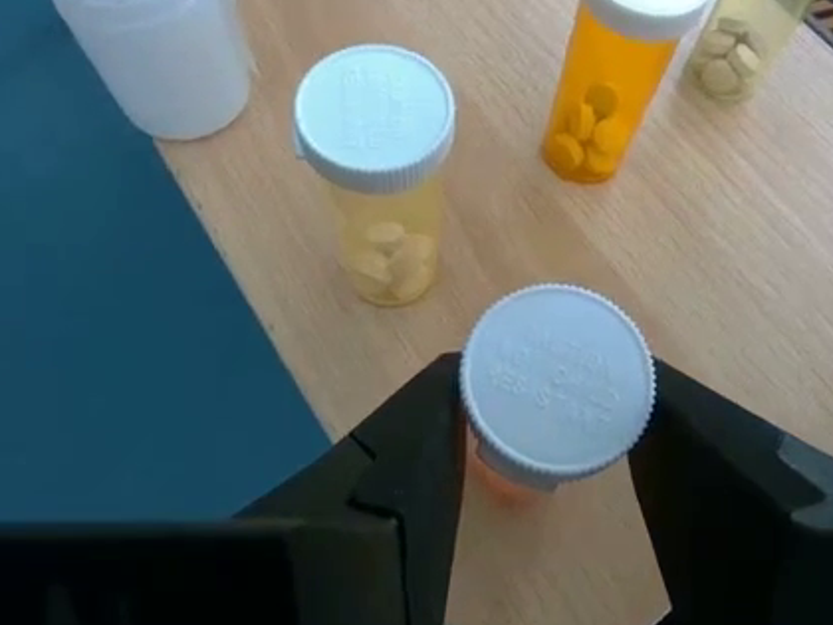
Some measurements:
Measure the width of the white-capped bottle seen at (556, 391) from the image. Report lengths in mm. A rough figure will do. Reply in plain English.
Somewhere near 26 mm.
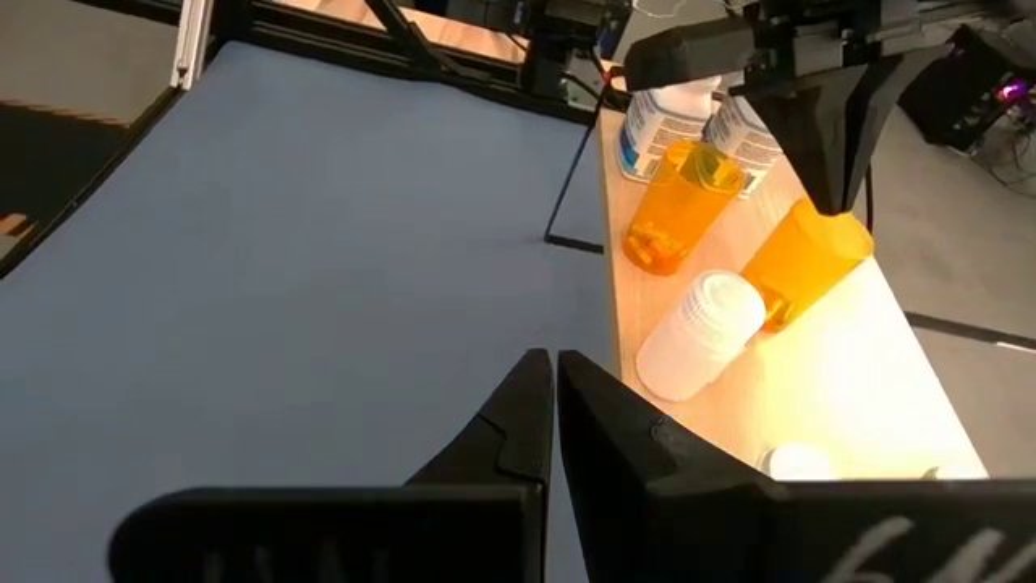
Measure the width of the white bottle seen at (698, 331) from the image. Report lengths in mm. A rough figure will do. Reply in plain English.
Somewhere near 32 mm.
